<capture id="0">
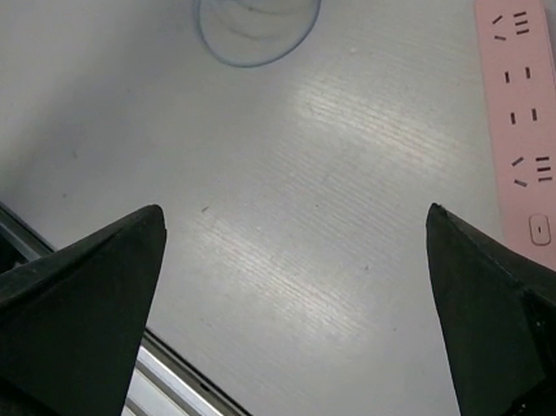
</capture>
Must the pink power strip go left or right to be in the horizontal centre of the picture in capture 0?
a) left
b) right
a) left
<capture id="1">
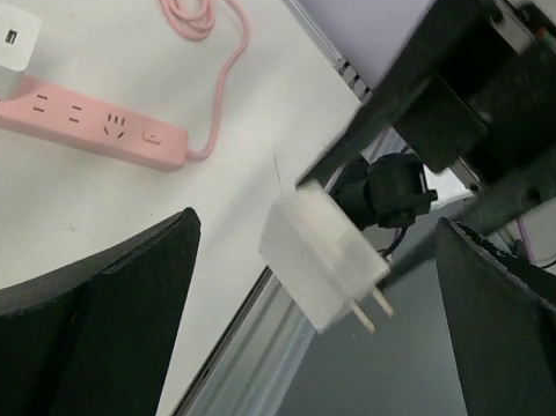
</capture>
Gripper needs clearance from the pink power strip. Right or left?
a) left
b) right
b) right
